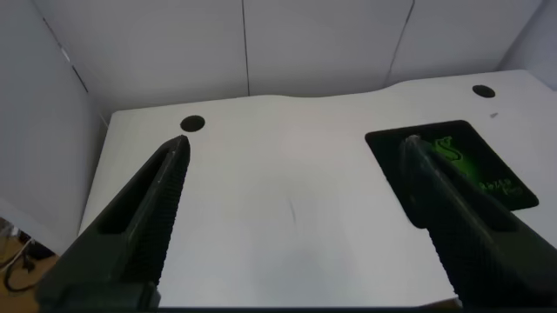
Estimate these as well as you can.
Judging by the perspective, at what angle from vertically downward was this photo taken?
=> 40 deg.
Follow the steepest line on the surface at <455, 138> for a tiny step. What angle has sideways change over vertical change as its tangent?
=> 90 deg.
